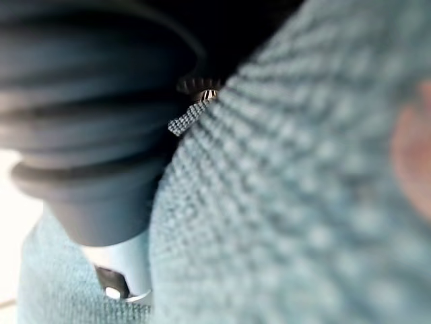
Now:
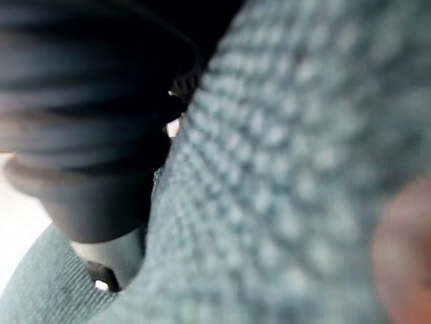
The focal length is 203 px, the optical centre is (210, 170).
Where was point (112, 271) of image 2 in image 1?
on the gripper
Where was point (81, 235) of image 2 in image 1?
on the gripper
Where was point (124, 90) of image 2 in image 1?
on the gripper
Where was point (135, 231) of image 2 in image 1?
on the gripper
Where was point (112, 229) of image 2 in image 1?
on the gripper
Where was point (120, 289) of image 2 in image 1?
on the gripper
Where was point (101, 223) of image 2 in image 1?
on the gripper
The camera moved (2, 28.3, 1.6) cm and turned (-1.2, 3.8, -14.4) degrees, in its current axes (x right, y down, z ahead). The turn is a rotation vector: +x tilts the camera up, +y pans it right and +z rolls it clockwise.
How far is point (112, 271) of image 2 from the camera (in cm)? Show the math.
In image 1: it moves with the camera, so can't triangulate
Depth ≈ 6.1 cm
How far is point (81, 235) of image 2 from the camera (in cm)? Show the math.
In image 1: it moves with the camera, so can't triangulate
Depth ≈ 6.8 cm
